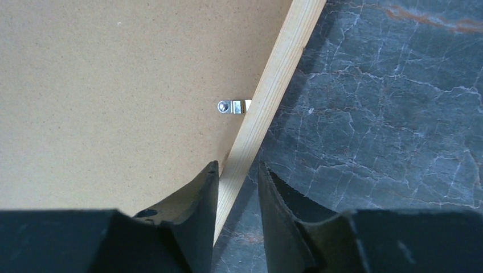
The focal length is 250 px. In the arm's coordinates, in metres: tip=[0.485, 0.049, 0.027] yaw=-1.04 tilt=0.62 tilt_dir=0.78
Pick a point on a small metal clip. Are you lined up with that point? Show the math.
Small metal clip: at (228, 106)
Spot straight below the gripper: (238, 165)
Gap right in the picture ≈ -0.008 m
Gap up in the picture ≈ 0.034 m
Picture right, in the arm's axes = (cos(yaw), sin(yaw)) = (cos(-1.04), sin(-1.04)) = (0.506, -0.862)
Picture up, in the arm's axes = (-sin(yaw), cos(yaw)) = (0.862, 0.506)
Move = gap right × picture right + gap up × picture up = -0.008 × (0.506, -0.862) + 0.034 × (0.862, 0.506) = (0.025, 0.024) m
New position = tip + move = (0.485, 0.049) + (0.025, 0.024) = (0.510, 0.073) m
Distance to move = √(0.025² + 0.024²) = 0.035 m
Lined up (within 0.02 m)? 0.035 ≥ 0.02, so no
